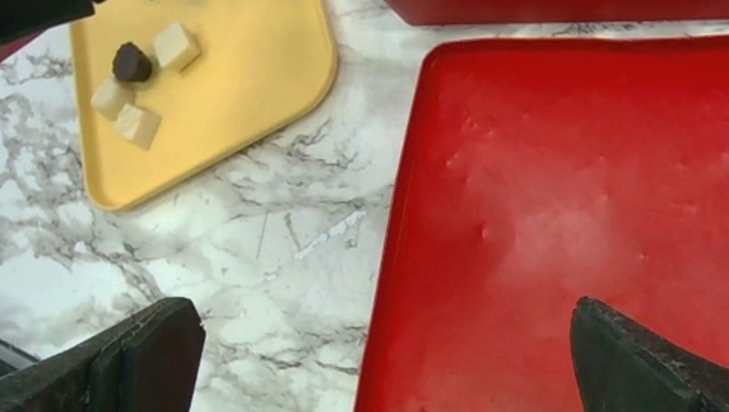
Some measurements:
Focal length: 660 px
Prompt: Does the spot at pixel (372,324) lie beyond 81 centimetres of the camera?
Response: No

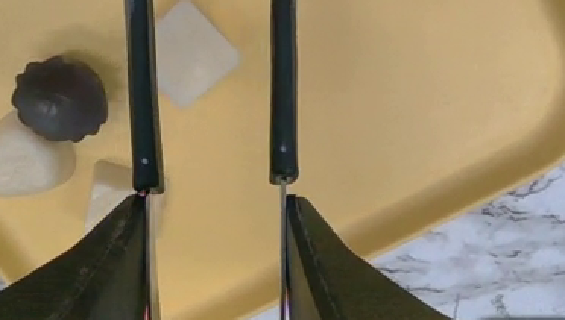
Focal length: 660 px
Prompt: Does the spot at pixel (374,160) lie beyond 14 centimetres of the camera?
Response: Yes

